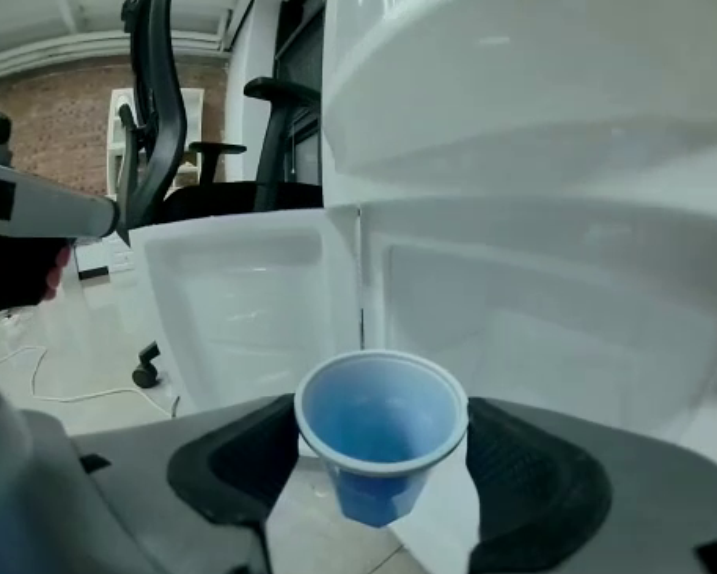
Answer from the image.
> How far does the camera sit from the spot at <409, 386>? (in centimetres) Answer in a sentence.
From the lens, the spot at <409, 386> is about 9.9 centimetres away.
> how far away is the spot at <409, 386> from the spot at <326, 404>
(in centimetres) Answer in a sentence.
A straight line from the spot at <326, 404> to the spot at <409, 386> would be 3.7 centimetres long.
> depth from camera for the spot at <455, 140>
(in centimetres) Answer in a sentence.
The spot at <455, 140> has a depth from the camera of 6.9 centimetres.
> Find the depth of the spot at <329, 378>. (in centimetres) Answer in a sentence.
The spot at <329, 378> is at a depth of 10.0 centimetres.
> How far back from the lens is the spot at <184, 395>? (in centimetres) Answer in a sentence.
The spot at <184, 395> lies at roughly 33.0 centimetres from the camera.
